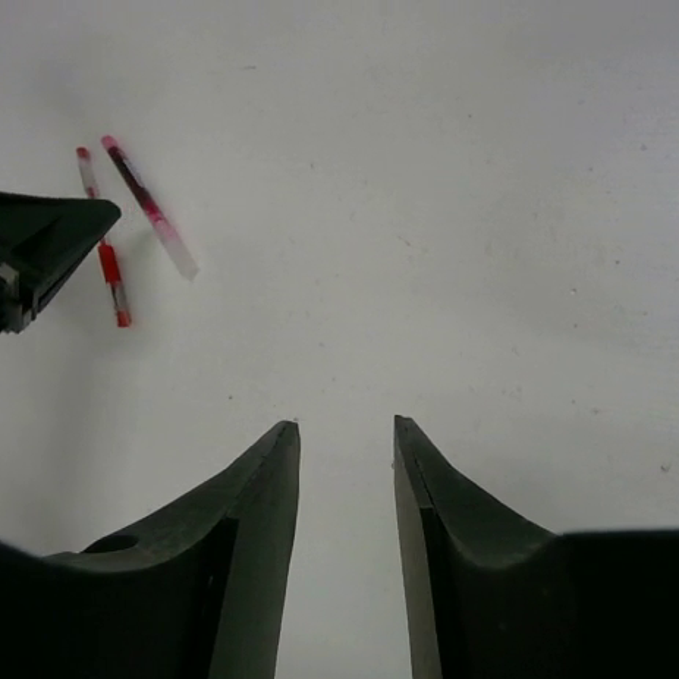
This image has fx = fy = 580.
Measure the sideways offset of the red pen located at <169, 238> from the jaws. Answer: Around 129 millimeters left.
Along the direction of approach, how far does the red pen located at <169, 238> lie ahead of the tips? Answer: I'd say 238 millimeters.
